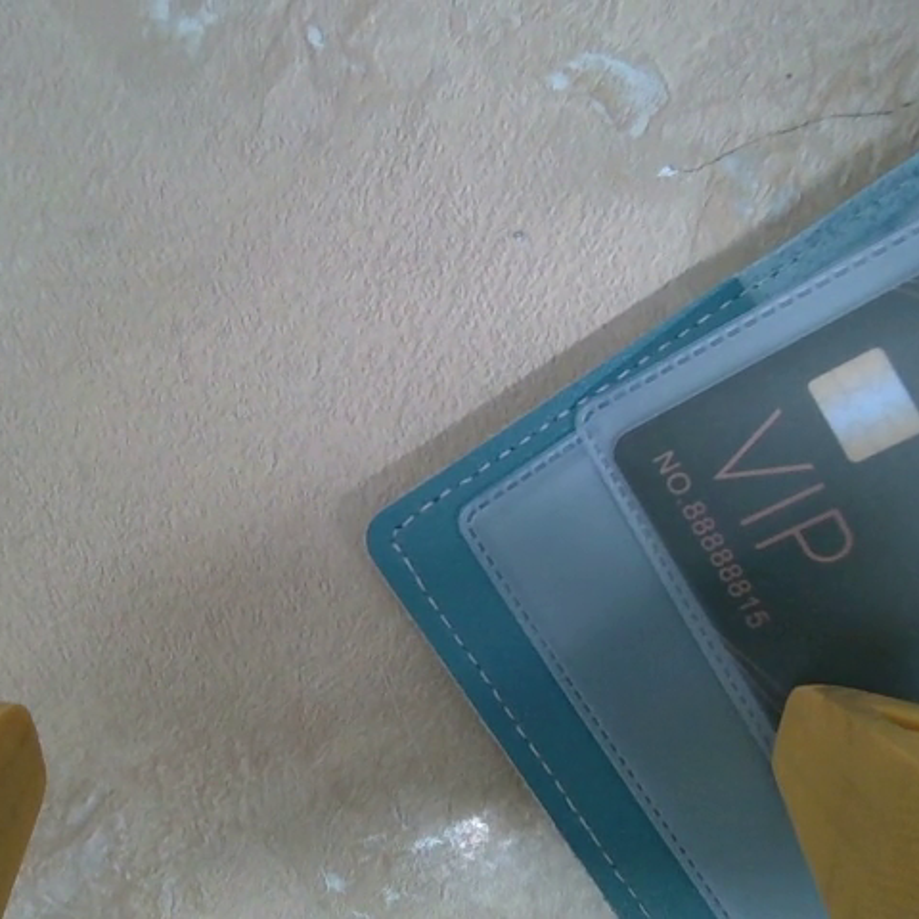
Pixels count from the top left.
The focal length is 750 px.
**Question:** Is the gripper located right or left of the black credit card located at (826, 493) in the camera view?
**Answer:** left

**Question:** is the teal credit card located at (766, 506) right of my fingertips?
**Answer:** yes

